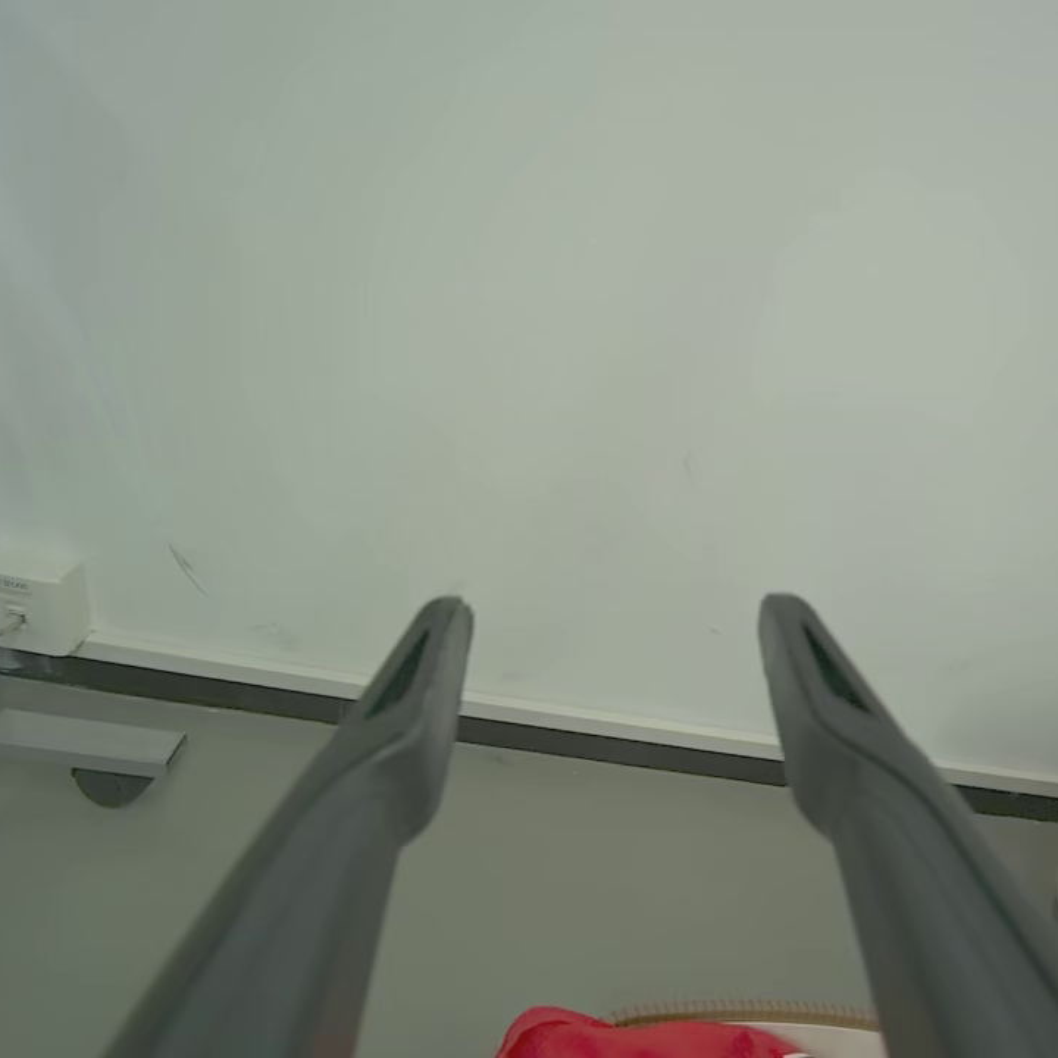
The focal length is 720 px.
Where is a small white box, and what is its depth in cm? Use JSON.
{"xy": [31, 585], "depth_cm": 66.8}
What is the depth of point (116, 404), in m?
0.634
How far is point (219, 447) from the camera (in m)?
0.654
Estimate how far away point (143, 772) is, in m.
0.625
